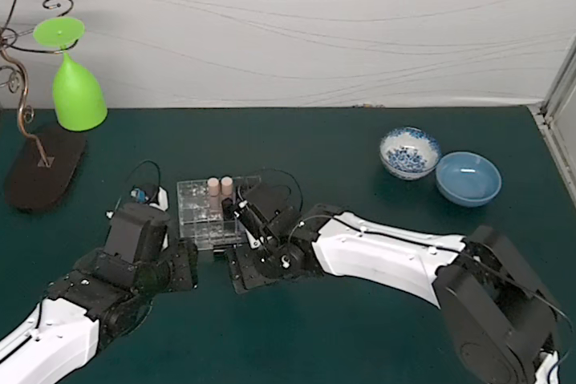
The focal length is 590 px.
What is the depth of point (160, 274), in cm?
72.8
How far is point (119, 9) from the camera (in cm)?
108.1
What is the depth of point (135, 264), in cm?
64.5
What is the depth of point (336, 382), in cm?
87.5
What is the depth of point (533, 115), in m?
1.255
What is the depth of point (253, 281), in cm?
86.5
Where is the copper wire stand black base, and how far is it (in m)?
(43, 170), 1.114 m
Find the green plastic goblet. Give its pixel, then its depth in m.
(80, 105), 0.938 m
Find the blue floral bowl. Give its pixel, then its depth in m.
(408, 153), 1.146 m
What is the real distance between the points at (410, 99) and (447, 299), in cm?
79.5
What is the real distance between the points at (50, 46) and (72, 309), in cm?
44.9
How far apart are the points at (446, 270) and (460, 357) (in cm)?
9.1
